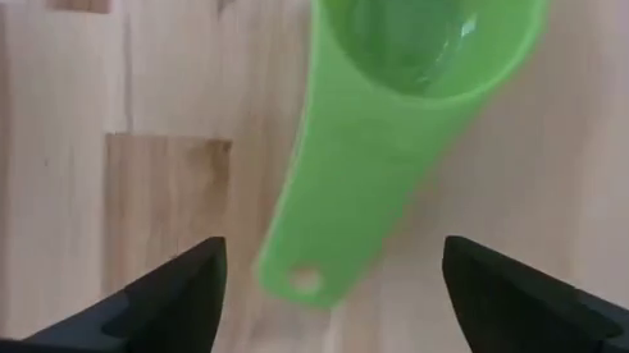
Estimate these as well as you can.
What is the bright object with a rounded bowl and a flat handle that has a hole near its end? A scoop or measuring cup
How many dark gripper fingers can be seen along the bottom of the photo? Two
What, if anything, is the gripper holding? The gripper isn't holding anything.
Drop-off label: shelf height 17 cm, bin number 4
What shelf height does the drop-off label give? The label gives a shelf height of 17 cm.
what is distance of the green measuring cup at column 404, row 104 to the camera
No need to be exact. ~107 mm
